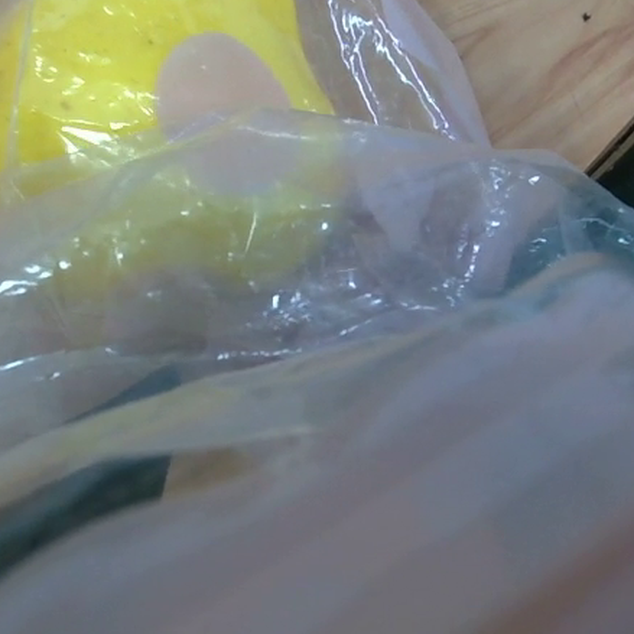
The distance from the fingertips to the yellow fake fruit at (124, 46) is 3.9 in.
